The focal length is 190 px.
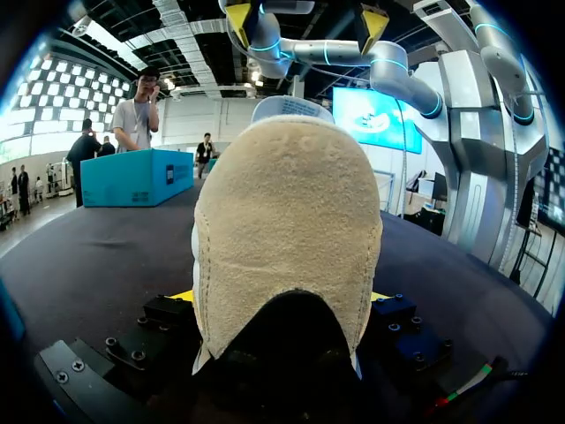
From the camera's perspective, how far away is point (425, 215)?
73.99 inches

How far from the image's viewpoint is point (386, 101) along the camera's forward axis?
145.4 cm

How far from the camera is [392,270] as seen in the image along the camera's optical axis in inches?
7.55

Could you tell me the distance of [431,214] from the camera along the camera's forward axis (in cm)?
180.4

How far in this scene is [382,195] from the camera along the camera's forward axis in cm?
312.5

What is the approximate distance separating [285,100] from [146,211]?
376 mm

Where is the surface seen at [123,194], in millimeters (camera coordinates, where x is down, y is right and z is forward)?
(-54, -399, 345)

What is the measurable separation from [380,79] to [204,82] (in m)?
6.206

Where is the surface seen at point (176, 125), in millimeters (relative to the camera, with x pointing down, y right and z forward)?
(-3327, -3858, 5511)

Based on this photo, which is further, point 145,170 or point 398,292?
point 145,170

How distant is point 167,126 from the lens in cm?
540.7

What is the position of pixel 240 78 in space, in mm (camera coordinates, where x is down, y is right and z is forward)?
(-4705, -1376, 4991)

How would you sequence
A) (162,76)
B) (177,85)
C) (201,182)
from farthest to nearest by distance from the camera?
(177,85)
(162,76)
(201,182)

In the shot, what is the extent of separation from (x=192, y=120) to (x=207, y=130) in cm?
73.9

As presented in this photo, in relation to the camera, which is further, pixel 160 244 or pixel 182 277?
pixel 160 244

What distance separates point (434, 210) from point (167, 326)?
107.22 inches

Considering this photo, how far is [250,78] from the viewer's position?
5.102m

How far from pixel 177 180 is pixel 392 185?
3350 millimetres

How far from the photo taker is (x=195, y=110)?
5572 mm

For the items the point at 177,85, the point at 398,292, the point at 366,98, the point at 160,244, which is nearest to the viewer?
the point at 398,292

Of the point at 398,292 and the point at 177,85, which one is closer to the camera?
the point at 398,292

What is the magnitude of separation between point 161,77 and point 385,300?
23.710 feet

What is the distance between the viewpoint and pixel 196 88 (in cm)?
489.2
